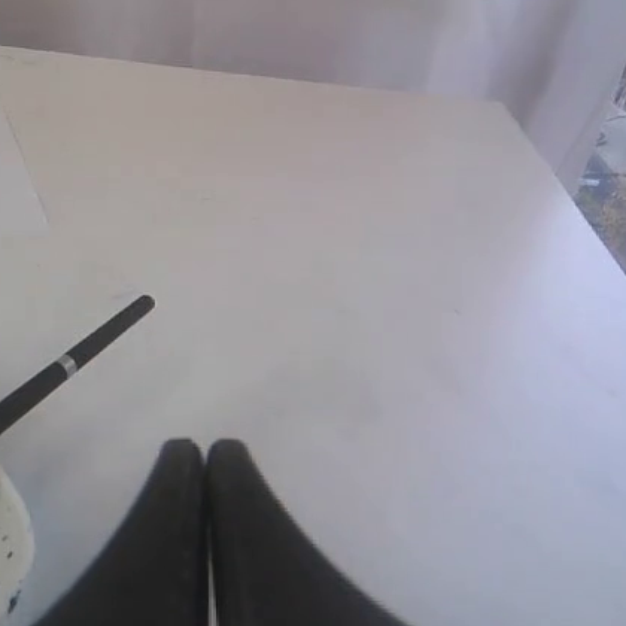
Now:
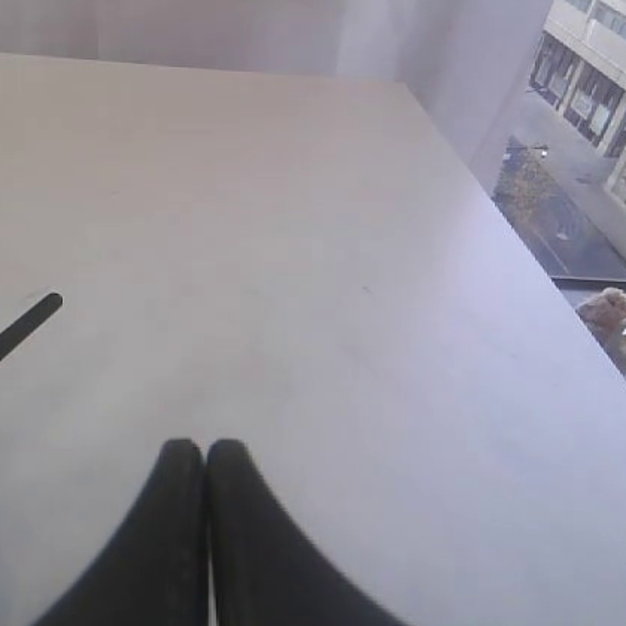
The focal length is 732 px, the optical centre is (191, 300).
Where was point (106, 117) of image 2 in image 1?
[198, 124]
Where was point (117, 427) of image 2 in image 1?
[204, 431]
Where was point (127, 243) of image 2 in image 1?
[217, 250]
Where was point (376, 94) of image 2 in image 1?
[472, 113]
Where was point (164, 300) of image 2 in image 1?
[253, 309]
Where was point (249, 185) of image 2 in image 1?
[340, 199]
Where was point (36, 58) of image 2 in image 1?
[132, 64]
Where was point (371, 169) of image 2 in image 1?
[467, 188]
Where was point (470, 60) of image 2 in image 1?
[573, 82]
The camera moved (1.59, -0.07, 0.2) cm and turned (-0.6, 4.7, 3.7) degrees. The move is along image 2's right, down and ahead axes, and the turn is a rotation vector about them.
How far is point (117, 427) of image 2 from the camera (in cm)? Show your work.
Match in image 1: (204, 431)
Lens distortion: small
Without the rotation = (204, 431) rotated by (0.6, -4.7, -3.7) degrees = (152, 424)
Parallax in x = 152 − 117 = 35 px
Pixels from centre = 152 − 191 = -39 px
Depth = (focal length × move right − pixels from centre × move ahead) ÷ parallax = (732 × 1.59 − (-39) × 0.2) ÷ 35 = (1163.88 − (-7.8)) ÷ 35 = 1171.68 ÷ 35 = 33.5 cm
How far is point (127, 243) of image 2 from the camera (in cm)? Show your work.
Match in image 1: (217, 250)
Lens distortion: small
Without the rotation = (217, 250) rotated by (0.6, -4.7, -3.7) degrees = (153, 243)
Parallax in x = 153 − 127 = 26 px
Pixels from centre = 153 − 191 = -38 px
Depth = (focal length × move right − pixels from centre × move ahead) ÷ parallax = (732 × 1.59 − (-38) × 0.2) ÷ 26 = (1163.88 − (-7.6)) ÷ 26 = 1171.48 ÷ 26 = 45.1 cm
